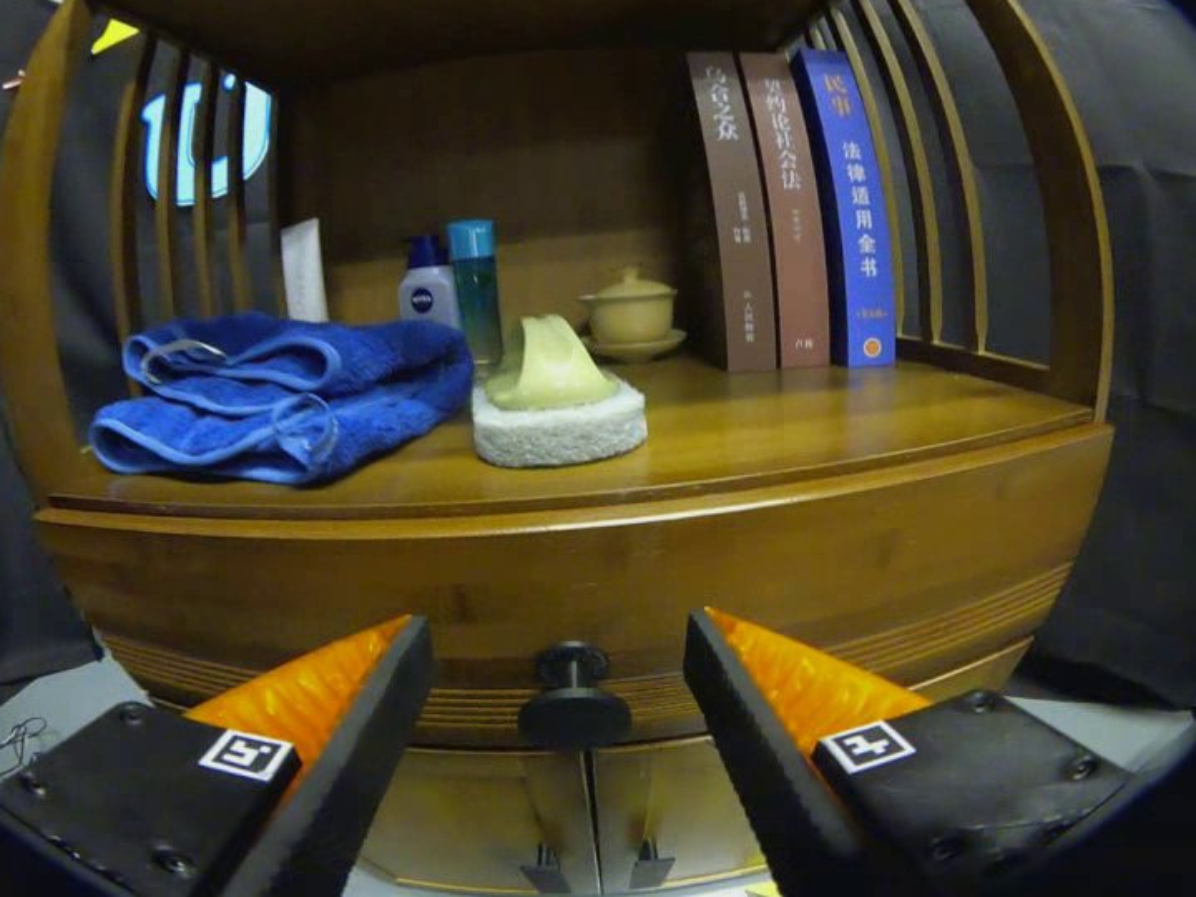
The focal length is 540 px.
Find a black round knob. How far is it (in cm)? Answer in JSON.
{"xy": [570, 666], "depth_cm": 16.2}
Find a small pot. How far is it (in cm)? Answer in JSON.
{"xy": [630, 309], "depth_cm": 41.0}
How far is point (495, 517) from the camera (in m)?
0.18
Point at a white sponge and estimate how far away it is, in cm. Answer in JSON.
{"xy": [600, 429], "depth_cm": 21.0}
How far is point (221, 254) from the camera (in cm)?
37.4
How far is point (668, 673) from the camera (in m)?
0.18
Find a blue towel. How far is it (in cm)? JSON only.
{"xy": [289, 396], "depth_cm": 22.6}
